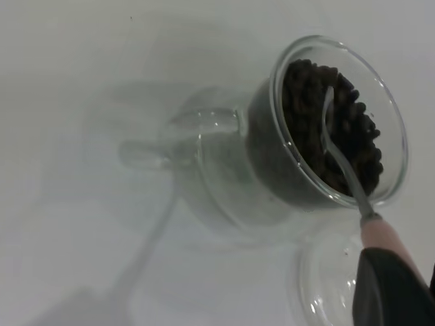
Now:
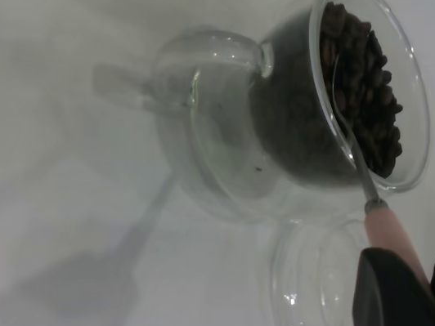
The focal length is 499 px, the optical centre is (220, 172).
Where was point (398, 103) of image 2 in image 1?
[376, 128]
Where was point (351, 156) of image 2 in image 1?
[325, 187]
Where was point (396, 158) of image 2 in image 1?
[379, 175]
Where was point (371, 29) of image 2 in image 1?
[338, 72]
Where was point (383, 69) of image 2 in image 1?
[356, 101]
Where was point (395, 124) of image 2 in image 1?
[376, 147]
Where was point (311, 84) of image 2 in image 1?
[282, 136]
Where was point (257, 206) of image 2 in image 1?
[274, 230]
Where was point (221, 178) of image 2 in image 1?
[238, 213]
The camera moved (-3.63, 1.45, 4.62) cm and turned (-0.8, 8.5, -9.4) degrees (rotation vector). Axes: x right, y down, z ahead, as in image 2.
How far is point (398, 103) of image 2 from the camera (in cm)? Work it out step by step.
Same point in image 1: (376, 128)
Lens distortion: small
Corrected for the turn = (376, 128) rotated by (0.8, -8.5, 9.4) degrees = (304, 142)
Disparity in x = 304 - 398 = -94 px
Pixels from centre = 304 - 220 = 84 px
Depth = (focal length * move right - pixels from centre * move ahead) / disparity = (499 * (-3.63) - 84 * 4.62) / (-94) = (-1811.37 - 388.08) / (-94) = -2199.45 / (-94) = 23.4 cm
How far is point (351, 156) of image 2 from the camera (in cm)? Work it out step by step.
Same point in image 1: (325, 187)
Lens distortion: small
Corrected for the turn = (325, 187) rotated by (0.8, -8.5, 9.4) degrees = (247, 190)
Disparity in x = 247 - 351 = -104 px
Pixels from centre = 247 - 220 = 27 px
Depth = (focal length * move right - pixels from centre * move ahead) / disparity = (499 * (-3.63) - 27 * 4.62) / (-104) = (-1811.37 - 124.74) / (-104) = -1936.11 / (-104) = 18.6 cm
